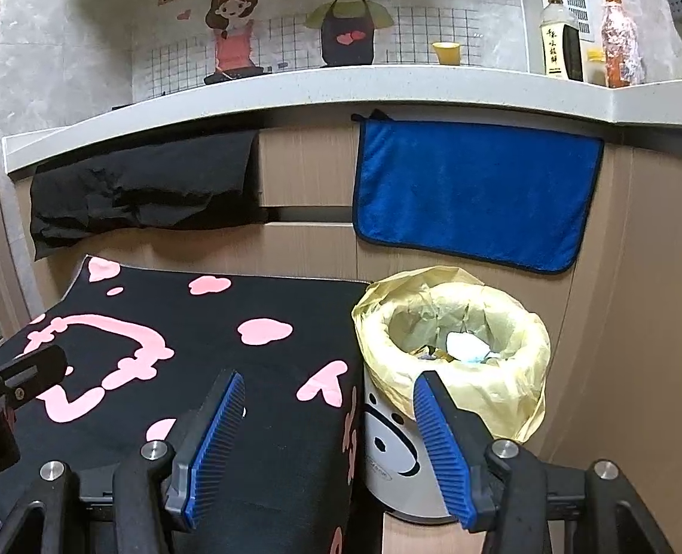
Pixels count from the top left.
What's the distance to point <85, 450> from the camera position?
~266 mm.
Which is nearer in depth, point <431, 86> or the bin @ <520, 373>?
The bin @ <520, 373>.
Along the viewing direction, how far away is point <326, 314>?
~499 mm.
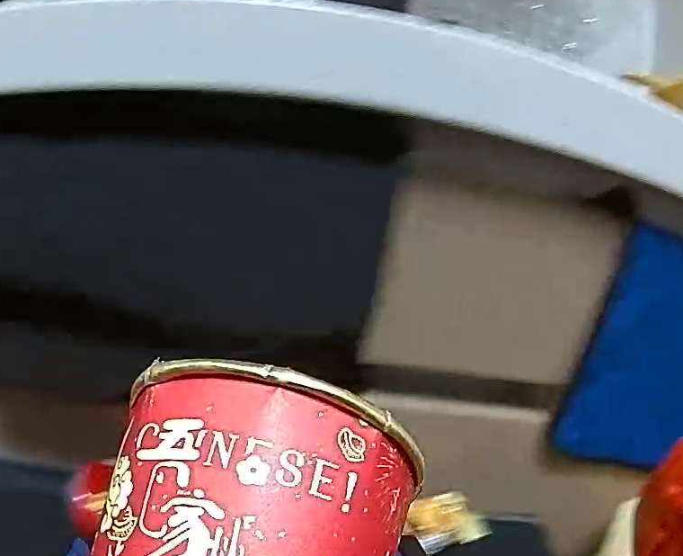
What's the distance to point <319, 499> from the camera position?
~84 mm.
Which is nearer in depth, point <463, 300> or point <229, 312>?
Point <229, 312>.
Along the viewing direction, how far away is point <20, 485>?
~334 mm.
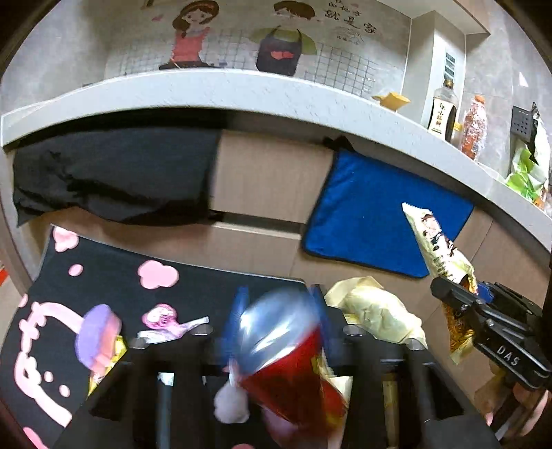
What's the distance to the grey counter @ <207, 93> from the camera position?
~212 mm.
Which is nearer in depth, point <434, 239> or the black mat @ <103, 276>?
Point <434, 239>.
Along the viewing direction, how far away is point <183, 325>?
~272 mm.
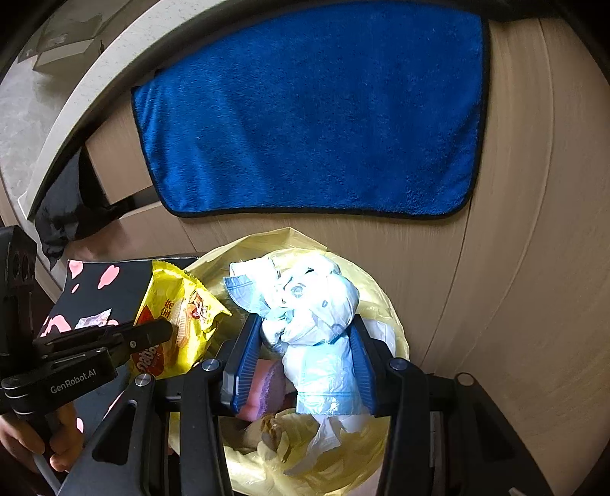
What's the distance to the wrapper @ <178, 316> from the camera position?
~163 mm.
Which is nearer in depth, the crumpled pale blue plastic bag @ <316, 305> or point <451, 216>?
The crumpled pale blue plastic bag @ <316, 305>.
Along the viewing direction, how far away is point <303, 102>?
~166 mm.
